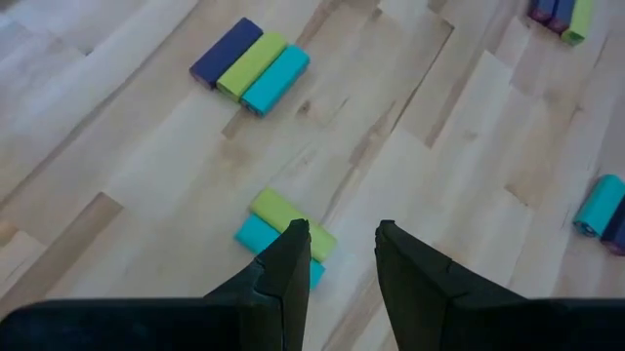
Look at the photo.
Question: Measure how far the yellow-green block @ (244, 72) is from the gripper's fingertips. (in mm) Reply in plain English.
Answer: From the fingertips, the distance to the yellow-green block @ (244, 72) comes to 222 mm.

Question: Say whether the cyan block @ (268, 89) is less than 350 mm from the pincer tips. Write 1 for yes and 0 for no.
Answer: 1

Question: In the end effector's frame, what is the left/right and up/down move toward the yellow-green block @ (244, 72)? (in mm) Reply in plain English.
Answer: The in-plane displacement from the gripper axis to the yellow-green block @ (244, 72) amounts to 75 mm to the left and 48 mm up.

